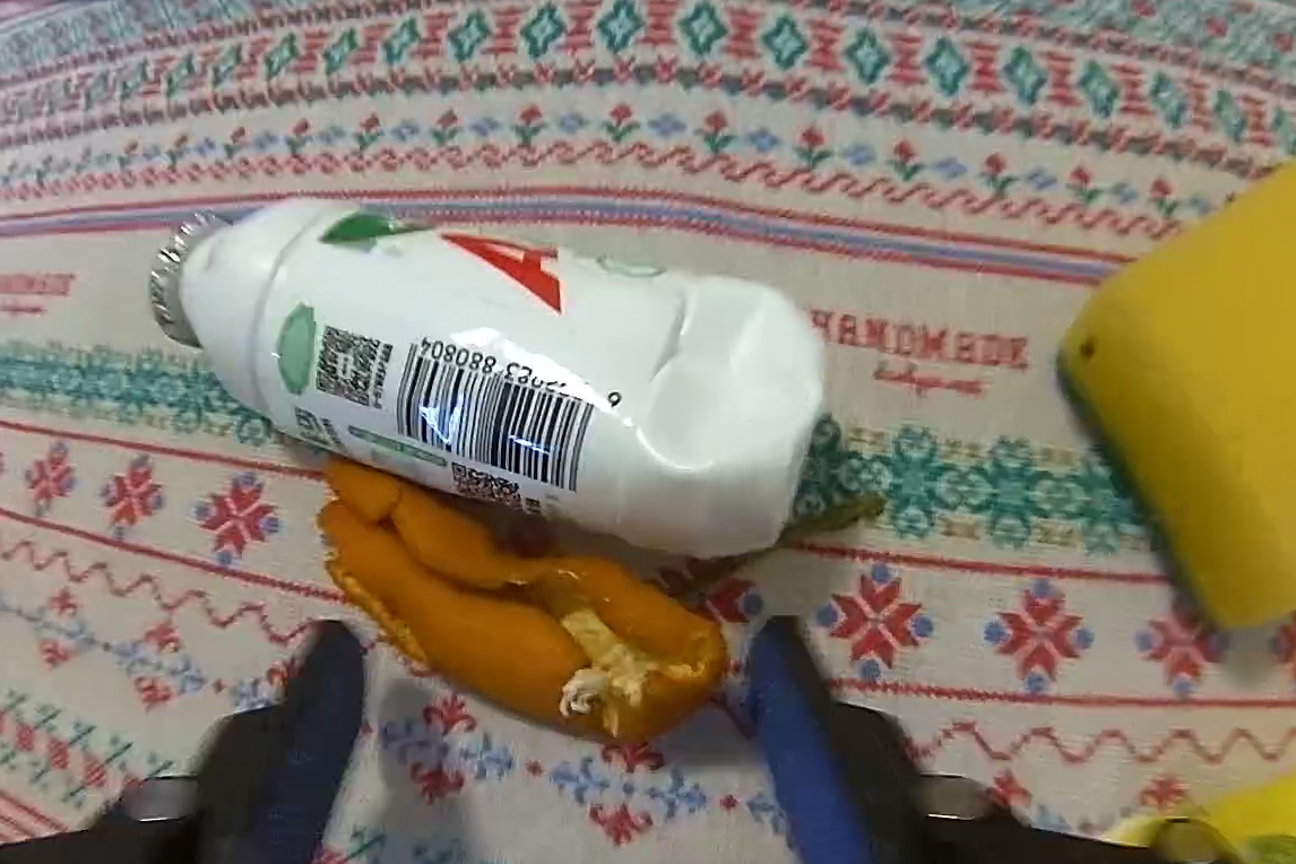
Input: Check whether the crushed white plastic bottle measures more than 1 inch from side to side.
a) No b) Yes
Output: b)
